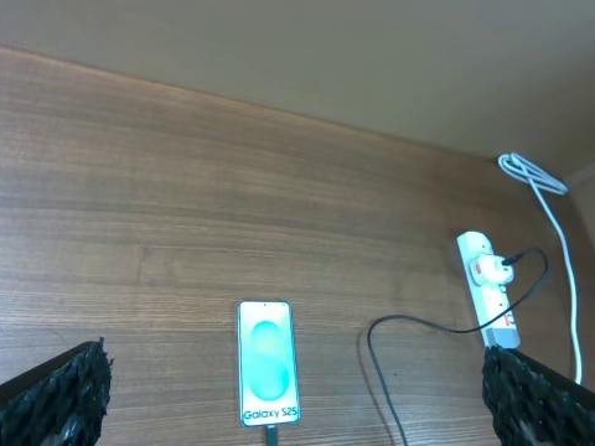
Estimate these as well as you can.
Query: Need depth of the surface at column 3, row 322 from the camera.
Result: 413mm
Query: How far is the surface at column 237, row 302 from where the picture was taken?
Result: 517mm
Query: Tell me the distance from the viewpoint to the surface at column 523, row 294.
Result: 735mm
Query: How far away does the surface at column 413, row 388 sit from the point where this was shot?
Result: 556mm
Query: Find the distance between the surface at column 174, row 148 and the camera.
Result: 591mm
